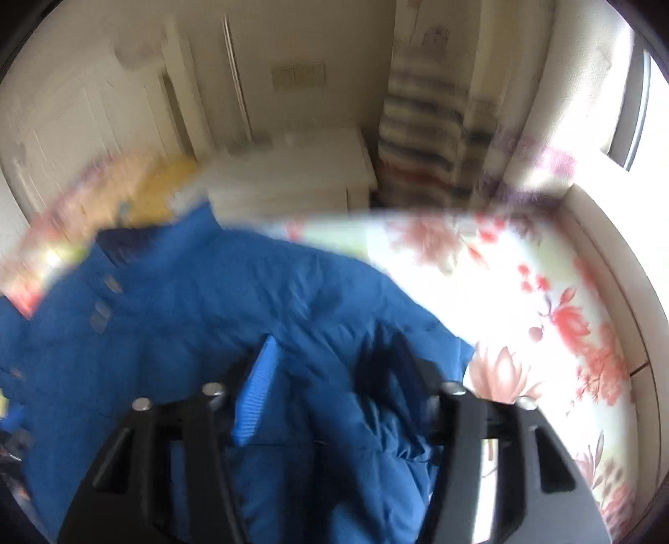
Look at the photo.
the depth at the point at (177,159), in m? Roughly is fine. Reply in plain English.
The distance between the lens and the point at (177,159) is 0.76 meters.
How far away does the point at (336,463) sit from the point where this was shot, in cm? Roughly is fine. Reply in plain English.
Along the camera's viewing axis, the point at (336,463) is 9 centimeters out.
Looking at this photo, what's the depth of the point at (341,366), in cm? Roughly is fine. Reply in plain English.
The camera sees the point at (341,366) at a depth of 13 centimeters.
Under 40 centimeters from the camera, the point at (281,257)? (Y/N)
Y.
